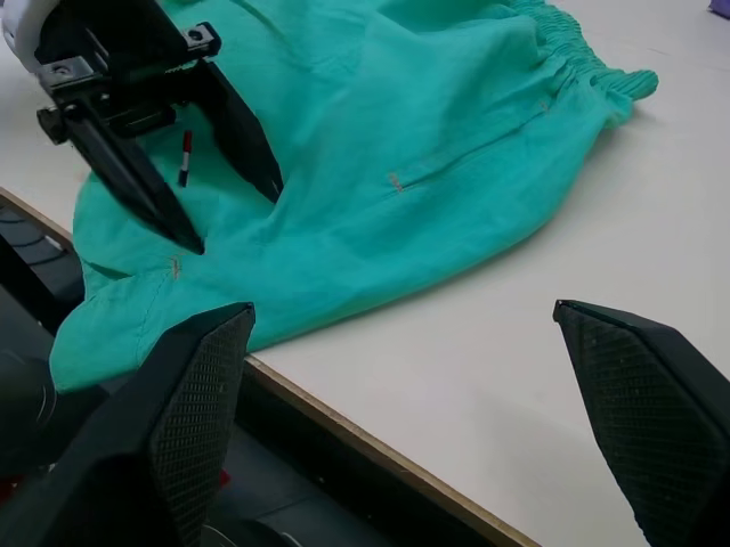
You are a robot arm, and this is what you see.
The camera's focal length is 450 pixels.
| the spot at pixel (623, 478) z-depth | 3.1 in |
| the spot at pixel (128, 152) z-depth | 7.2 in |
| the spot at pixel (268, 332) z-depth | 7.2 in |
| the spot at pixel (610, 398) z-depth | 3.1 in |
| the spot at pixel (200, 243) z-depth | 7.9 in |
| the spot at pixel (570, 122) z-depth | 9.6 in |
